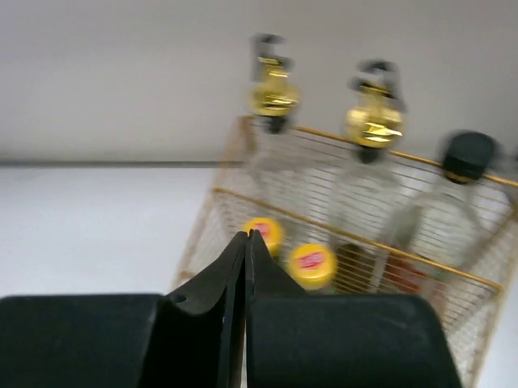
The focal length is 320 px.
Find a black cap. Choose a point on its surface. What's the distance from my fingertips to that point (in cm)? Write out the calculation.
Where the fingertips would meet: pixel (249, 237), depth ~ 14.9 cm
Black cap: pixel (470, 151), depth ~ 19.3 cm
Forward = object depth - fingertip depth = 19.3 - 14.9 = 4.4 cm
Right of the fingertips ~ 13.3 cm
Down from the fingertips ~ -4.7 cm
Total distance = sqrt(forward**2 + right**2 + down**2) = sqrt(4.4**2 + 13.3**2 + (-4.7)**2) = 14.8 cm
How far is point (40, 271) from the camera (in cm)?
51.3
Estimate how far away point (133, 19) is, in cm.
43.9
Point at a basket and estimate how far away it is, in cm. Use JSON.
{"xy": [482, 283], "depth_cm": 22.5}
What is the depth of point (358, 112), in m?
0.20
